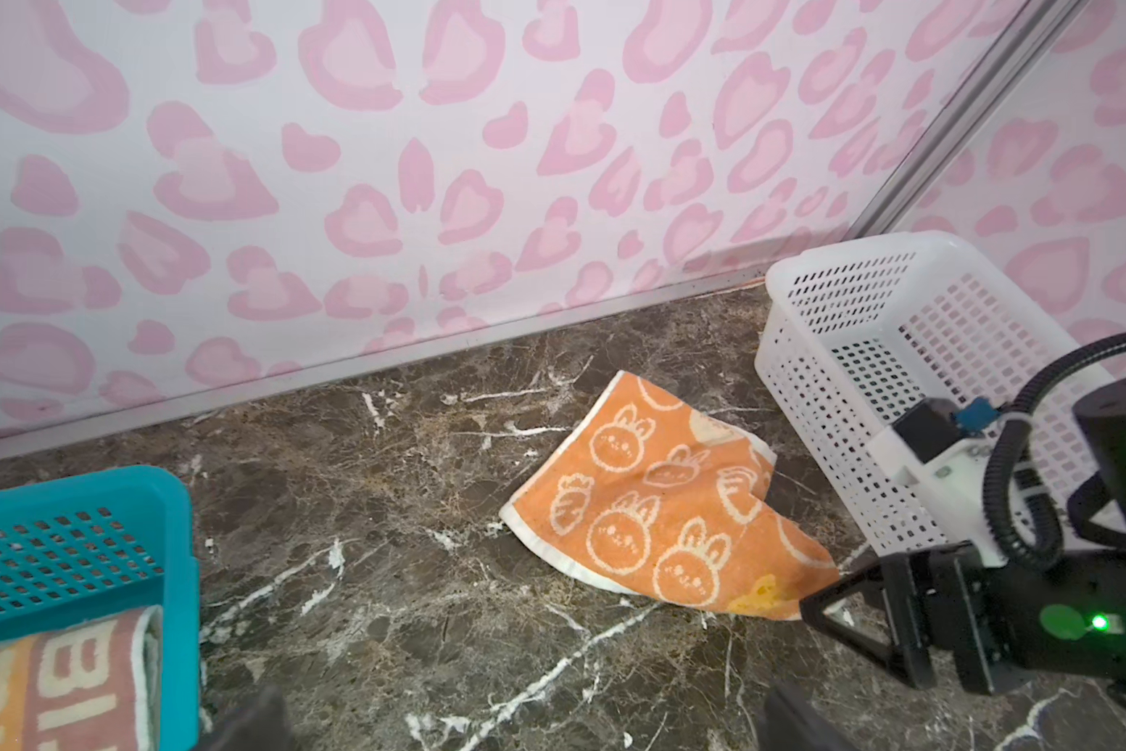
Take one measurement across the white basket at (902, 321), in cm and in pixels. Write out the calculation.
Physical size ≈ 25.3 cm
Edge pixels: (804, 441), (1025, 294)
Size in the image = √((1025 - 804)² + (441 - 294)²) = 265 px
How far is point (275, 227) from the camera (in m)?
0.37
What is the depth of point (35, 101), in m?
0.27
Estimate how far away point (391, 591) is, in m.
0.38
